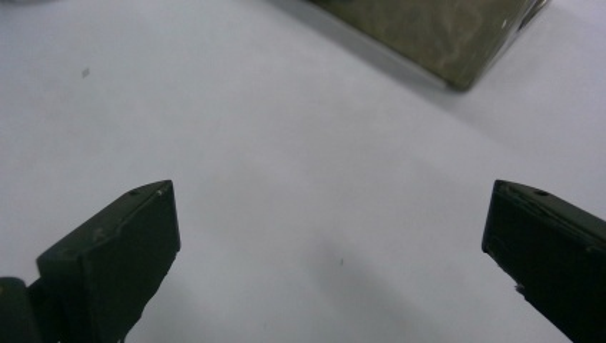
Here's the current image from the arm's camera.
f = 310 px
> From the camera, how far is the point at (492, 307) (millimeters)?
146
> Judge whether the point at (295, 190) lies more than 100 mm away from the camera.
Yes
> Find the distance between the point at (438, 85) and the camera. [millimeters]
212
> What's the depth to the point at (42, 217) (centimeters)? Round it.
17
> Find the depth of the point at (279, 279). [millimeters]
152
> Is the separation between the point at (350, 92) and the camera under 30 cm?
Yes
